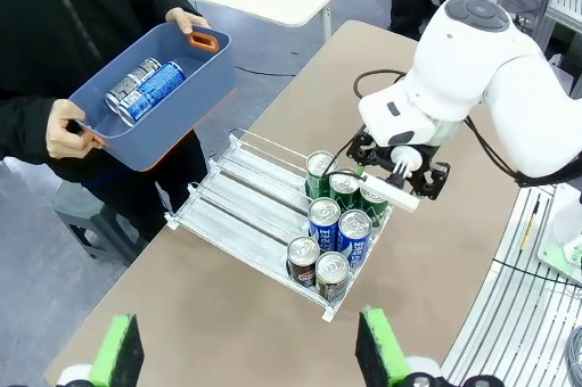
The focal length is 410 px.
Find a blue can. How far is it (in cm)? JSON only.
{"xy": [353, 239], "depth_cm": 61.2}
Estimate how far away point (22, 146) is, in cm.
62.7
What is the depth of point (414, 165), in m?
0.46
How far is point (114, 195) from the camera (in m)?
1.04
